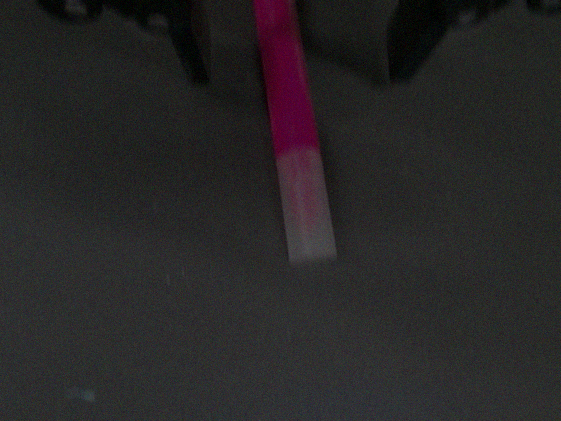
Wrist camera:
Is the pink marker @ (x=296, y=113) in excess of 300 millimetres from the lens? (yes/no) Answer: no
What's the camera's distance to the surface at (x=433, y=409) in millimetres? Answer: 134 millimetres
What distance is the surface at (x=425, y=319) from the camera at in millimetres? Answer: 141 millimetres
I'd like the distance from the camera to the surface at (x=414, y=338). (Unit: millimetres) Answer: 139 millimetres
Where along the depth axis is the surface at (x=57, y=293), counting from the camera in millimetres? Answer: 133 millimetres
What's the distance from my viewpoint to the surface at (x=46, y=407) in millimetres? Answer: 124 millimetres
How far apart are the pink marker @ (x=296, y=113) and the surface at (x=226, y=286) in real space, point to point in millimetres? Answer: 62 millimetres
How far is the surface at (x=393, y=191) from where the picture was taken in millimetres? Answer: 152 millimetres
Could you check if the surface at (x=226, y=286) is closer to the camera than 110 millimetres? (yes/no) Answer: no
